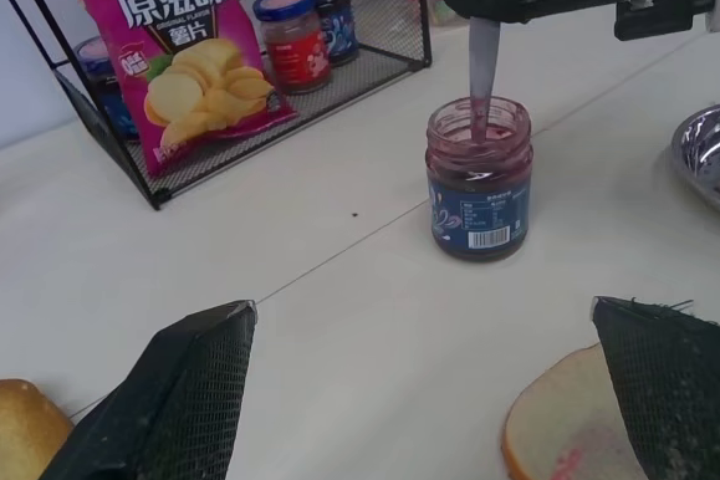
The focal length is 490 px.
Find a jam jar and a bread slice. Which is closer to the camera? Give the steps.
Jam jar: at (478, 179), depth ≈ 24.9 cm
Bread slice: at (568, 455), depth ≈ 19.2 cm
Compare the depths: 19.2 < 24.9
Answer: bread slice
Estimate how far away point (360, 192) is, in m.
0.36
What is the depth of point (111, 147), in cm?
41.4
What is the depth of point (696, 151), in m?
0.31
